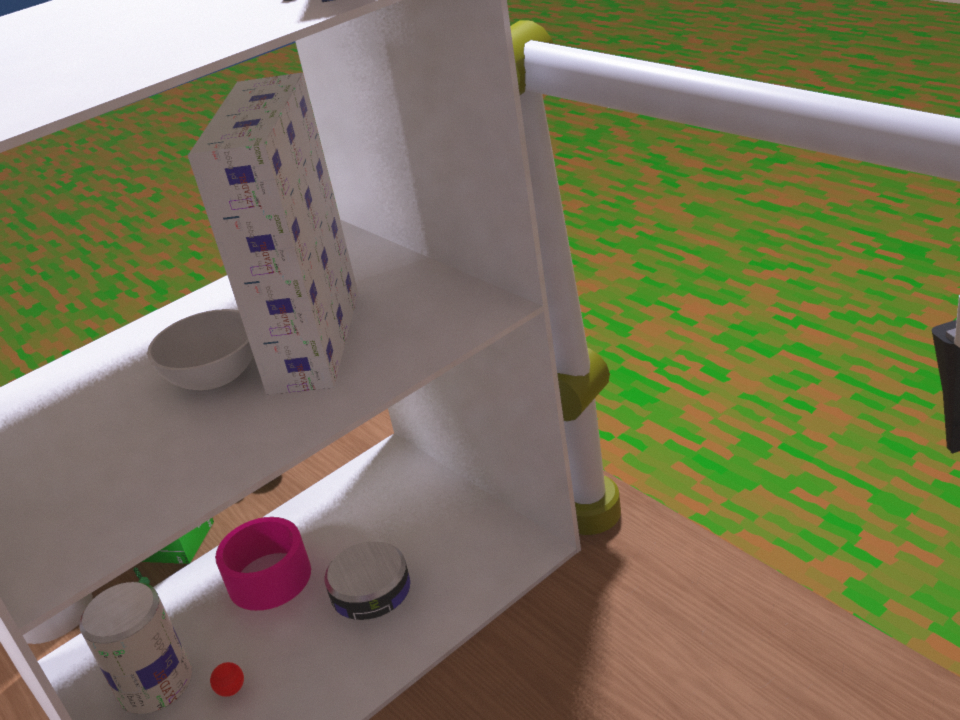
> I want to know how far the bowl at <202, 348> is from the camera.
Roughly 93.0 cm.
> I'd like the distance from the camera to the can at <136, 647>.
Roughly 94.5 cm.
> Point <347, 505> — depth?
Roughly 120.4 cm.
> The ball at <227, 679> — depth?
Roughly 97.9 cm.
> Is the box at <278, 231> nearer to the point the photo was taken from than point <742, 154>?
Yep.
> How much deeper does point <231, 597> sit in the image than point <288, 347>?
Roughly 25.2 cm.
